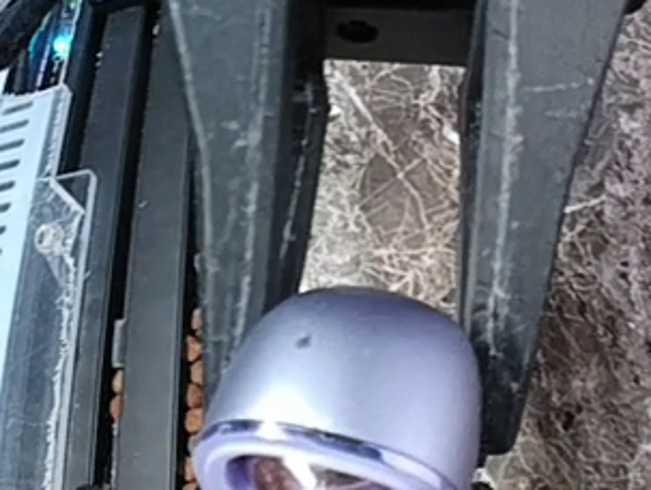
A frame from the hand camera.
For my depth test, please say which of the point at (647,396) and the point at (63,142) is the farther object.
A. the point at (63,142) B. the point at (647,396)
A. the point at (63,142)
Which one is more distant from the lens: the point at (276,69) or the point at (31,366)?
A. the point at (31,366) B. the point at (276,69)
A. the point at (31,366)
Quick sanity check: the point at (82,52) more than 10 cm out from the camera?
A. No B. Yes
B. Yes
